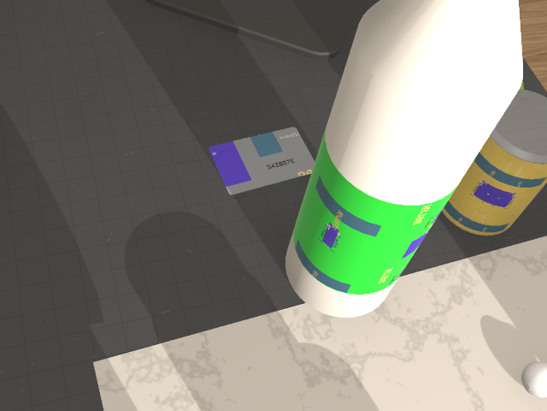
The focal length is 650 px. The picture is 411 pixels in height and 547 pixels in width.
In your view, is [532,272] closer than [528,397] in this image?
No

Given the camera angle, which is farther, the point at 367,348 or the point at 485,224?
the point at 485,224

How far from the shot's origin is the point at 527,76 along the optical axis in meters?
0.69

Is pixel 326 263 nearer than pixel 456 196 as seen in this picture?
Yes

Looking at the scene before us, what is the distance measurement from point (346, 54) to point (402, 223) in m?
0.32

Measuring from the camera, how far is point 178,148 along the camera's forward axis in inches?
22.40

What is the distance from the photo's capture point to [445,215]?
1.849 ft

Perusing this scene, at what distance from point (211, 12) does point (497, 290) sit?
0.38 metres

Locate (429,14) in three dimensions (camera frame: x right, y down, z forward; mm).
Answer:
(71, -86, 295)

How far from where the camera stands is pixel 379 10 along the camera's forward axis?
0.32 meters

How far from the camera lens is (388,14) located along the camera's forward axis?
0.31m

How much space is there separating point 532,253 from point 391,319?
0.15 meters

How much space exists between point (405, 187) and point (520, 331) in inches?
8.90

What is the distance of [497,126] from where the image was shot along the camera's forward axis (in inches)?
19.05

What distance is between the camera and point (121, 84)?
0.60m

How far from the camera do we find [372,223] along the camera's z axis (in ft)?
1.28

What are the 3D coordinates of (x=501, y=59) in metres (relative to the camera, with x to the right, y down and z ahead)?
(0.106, -0.068, 0.303)
